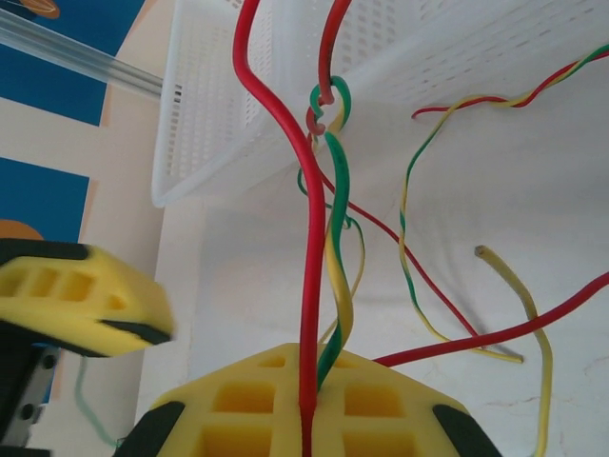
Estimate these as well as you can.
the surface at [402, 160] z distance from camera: 294 mm
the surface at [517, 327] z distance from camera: 202 mm
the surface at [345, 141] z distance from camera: 349 mm
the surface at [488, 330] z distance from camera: 221 mm
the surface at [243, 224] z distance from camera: 474 mm
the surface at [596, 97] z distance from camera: 199 mm
